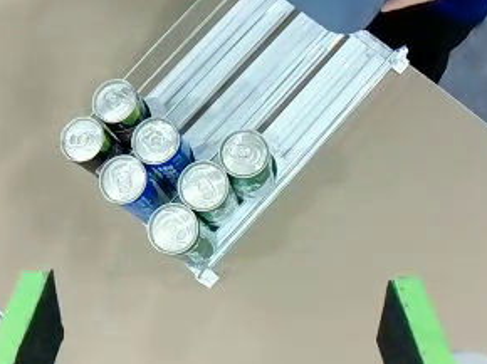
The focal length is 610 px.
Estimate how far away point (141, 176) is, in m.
0.612
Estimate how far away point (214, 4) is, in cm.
82.6
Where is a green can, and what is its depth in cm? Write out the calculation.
Location: (247, 156)
Edges: (227, 174), (269, 153)
Apparent span = √((269 − 227)² + (174 − 153)²) = 47 px
Actual span ≈ 4.7 cm
Distance = focal length × actual span ÷ apparent span = 610 × 4.7 ÷ 47 = 61.0 cm
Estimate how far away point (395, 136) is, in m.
0.730
